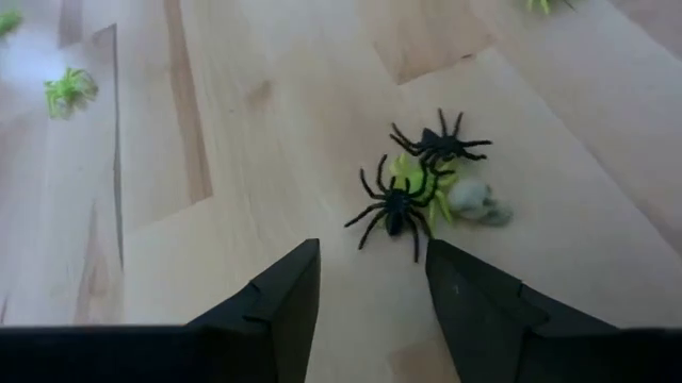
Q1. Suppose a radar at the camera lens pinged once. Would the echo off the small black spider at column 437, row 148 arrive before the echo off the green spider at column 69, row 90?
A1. Yes.

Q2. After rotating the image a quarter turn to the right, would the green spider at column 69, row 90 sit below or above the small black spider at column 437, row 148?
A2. Above.

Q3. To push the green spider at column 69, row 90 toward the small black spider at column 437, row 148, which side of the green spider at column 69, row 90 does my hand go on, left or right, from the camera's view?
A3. Left.

